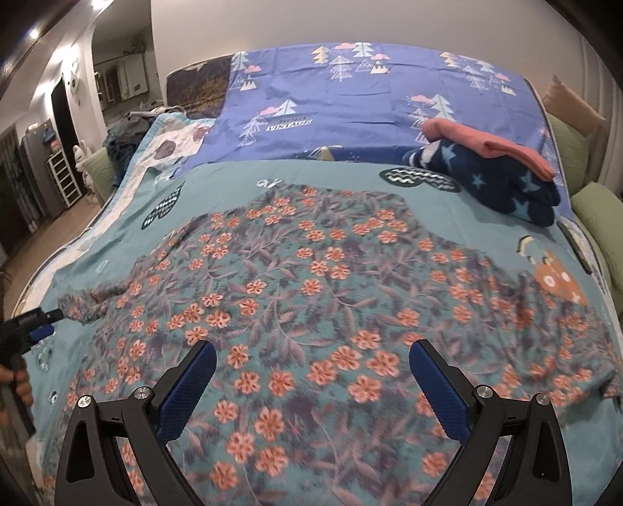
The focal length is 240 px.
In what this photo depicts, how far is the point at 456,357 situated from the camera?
0.483 feet

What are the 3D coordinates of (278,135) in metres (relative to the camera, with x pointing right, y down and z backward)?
(-0.111, -0.447, -0.677)

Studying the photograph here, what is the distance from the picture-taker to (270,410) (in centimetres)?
13.3

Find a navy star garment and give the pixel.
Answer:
(502, 183)

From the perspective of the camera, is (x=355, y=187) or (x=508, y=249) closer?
(x=508, y=249)

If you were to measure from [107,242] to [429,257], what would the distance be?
2.548 ft

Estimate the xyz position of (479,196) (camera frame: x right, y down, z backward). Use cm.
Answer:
(25.9, -12.1, -29.6)

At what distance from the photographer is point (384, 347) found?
0.161 meters

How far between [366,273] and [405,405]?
0.393ft

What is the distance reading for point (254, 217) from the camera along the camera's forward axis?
0.936ft

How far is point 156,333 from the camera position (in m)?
0.179

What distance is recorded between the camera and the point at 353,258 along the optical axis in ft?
0.744

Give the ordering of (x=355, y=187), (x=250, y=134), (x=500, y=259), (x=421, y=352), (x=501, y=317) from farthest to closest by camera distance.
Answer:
(x=250, y=134)
(x=355, y=187)
(x=500, y=259)
(x=501, y=317)
(x=421, y=352)

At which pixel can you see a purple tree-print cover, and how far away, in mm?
(370,101), 663 mm

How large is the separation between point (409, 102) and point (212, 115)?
2.873ft

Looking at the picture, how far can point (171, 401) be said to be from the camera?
0.064 m

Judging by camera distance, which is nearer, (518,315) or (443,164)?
(518,315)

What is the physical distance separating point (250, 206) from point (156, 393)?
0.272 m

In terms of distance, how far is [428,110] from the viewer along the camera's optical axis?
61.5 centimetres
